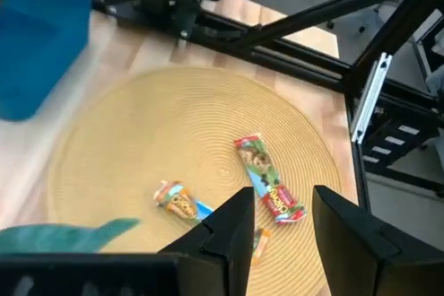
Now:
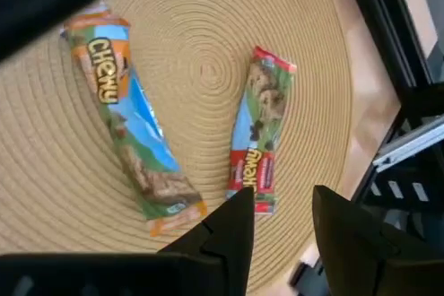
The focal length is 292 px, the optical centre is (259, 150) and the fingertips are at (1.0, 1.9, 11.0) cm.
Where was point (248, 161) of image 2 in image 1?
[272, 197]
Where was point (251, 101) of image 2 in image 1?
[252, 168]
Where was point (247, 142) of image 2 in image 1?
[264, 188]
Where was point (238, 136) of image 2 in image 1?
[259, 189]
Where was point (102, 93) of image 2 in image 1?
[189, 215]
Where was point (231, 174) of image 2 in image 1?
[270, 209]
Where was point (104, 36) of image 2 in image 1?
[174, 192]
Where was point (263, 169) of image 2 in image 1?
[283, 195]
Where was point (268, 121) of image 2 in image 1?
[266, 171]
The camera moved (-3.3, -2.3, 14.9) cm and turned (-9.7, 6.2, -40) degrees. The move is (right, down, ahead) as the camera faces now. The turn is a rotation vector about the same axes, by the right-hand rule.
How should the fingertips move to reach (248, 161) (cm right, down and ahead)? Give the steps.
Same point in image 1: (272, 197)
Lens distortion: small
With the camera's turn undone = (272, 197) rotated by (9.7, -6.2, 40) degrees = (226, 138)
Shift in y = 138 − 161 = -23 px
Pixels from centre = 138 − 150 = -12 px
Depth = (focal length × move down − pixels from centre × move ahead) ÷ shift = (292 × (-2.3) − (-12) × 14.9) ÷ (-23) = (-671.6 − (-178.8)) ÷ (-23) = -492.8 ÷ (-23) = 21.4 cm
Right of the camera = (x − centre x) × depth ÷ focal length = (248 − 259) × 21.4 ÷ 292 = -0.8 cm
Down from the camera = (y − centre y) × depth ÷ focal length = (161 − 150) × 21.4 ÷ 292 = 0.8 cm
From the fingertips = (right, down, depth) − fingertips = (-0.8, 0.8, 21.4) − (1.0, 1.9, 11.0) = (-1.8, -1.1, 10.4) cm
Between the fingers? no
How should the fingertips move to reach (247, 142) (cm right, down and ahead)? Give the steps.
Same point in image 1: (264, 188)
Lens distortion: small
With the camera's turn undone = (264, 188) rotated by (9.7, -6.2, 40) degrees = (226, 126)
Shift in x = 226 − 247 = -21 px
Pixels from centre = 226 − 259 = -33 px
Depth = (focal length × move right − pixels from centre × move ahead) ÷ shift = (292 × (-3.3) − (-33) × 14.9) ÷ (-21) = (-963.6 − (-491.7)) ÷ (-21) = -471.9 ÷ (-21) = 22.5 cm
Right of the camera = (x − centre x) × depth ÷ focal length = (247 − 259) × 22.5 ÷ 292 = -0.9 cm
Down from the camera = (y − centre y) × depth ÷ focal length = (142 − 150) × 22.5 ÷ 292 = -0.6 cm
From the fingertips = (right, down, depth) − fingertips = (-0.9, -0.6, 22.5) − (1.0, 1.9, 11.0) = (-1.9, -2.5, 11.5) cm
Between the fingers? no
